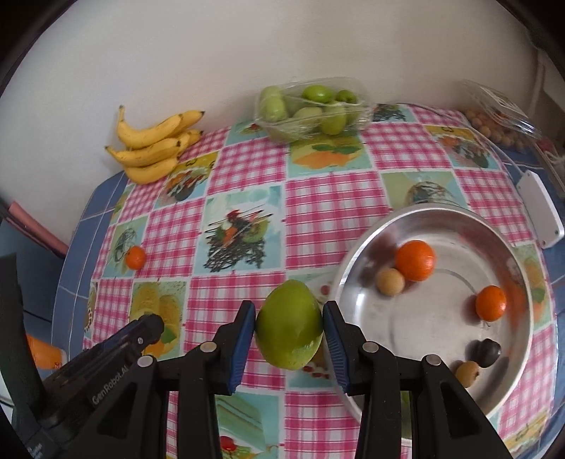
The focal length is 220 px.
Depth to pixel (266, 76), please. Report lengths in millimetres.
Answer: About 310 mm.
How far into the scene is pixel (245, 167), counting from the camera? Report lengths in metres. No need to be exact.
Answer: About 0.31 m.
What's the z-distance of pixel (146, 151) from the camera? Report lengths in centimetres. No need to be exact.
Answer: About 33 cm.
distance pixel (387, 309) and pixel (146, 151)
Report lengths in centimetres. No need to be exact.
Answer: About 47 cm.
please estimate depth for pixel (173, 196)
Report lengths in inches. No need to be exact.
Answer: About 13 in.
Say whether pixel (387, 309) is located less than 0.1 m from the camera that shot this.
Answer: No.
